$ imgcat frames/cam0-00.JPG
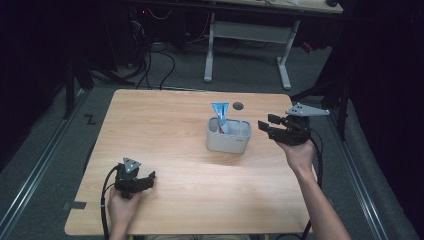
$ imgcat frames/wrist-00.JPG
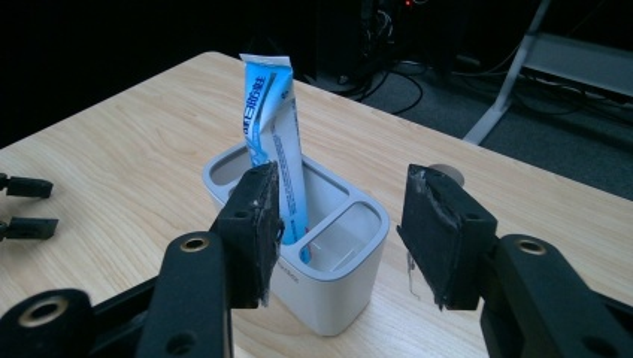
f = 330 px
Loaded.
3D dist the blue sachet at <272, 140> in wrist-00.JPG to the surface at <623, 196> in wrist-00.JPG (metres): 1.53
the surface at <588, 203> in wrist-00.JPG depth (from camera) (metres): 0.37
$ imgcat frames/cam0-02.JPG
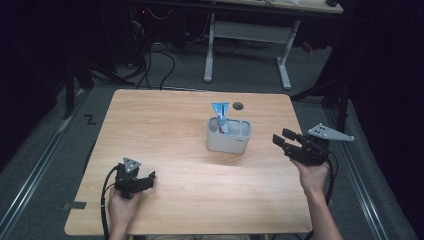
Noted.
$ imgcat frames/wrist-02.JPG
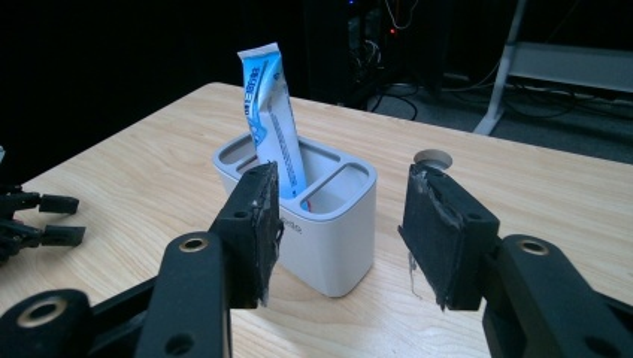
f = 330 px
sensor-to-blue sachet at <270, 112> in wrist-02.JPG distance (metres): 0.27
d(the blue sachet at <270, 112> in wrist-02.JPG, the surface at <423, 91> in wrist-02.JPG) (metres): 1.86
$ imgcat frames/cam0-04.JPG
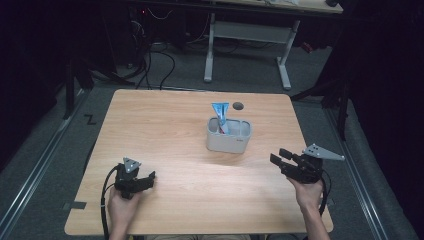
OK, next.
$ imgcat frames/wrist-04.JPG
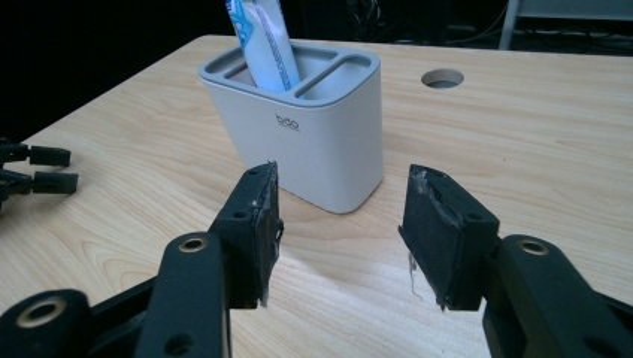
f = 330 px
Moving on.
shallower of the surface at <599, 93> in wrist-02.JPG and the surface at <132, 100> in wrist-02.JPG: surface at <132, 100> in wrist-02.JPG
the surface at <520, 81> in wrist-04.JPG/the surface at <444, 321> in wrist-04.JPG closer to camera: surface at <444, 321> in wrist-04.JPG
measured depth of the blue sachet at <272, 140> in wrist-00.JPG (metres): 0.23
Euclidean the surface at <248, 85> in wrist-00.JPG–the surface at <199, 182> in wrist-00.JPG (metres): 0.22
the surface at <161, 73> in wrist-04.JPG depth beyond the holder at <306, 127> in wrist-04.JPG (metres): 0.39
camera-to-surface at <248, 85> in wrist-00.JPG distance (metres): 0.23
